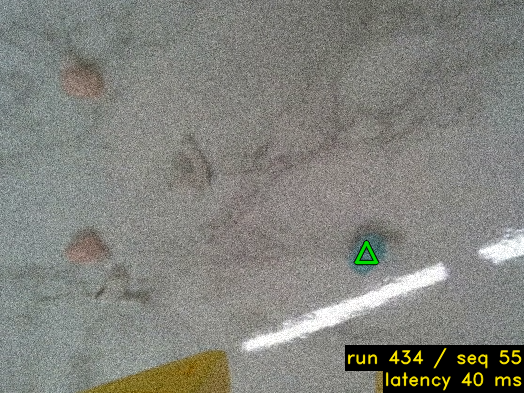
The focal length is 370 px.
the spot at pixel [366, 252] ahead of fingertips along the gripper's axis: 9.2 centimetres
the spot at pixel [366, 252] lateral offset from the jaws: right 3.1 centimetres
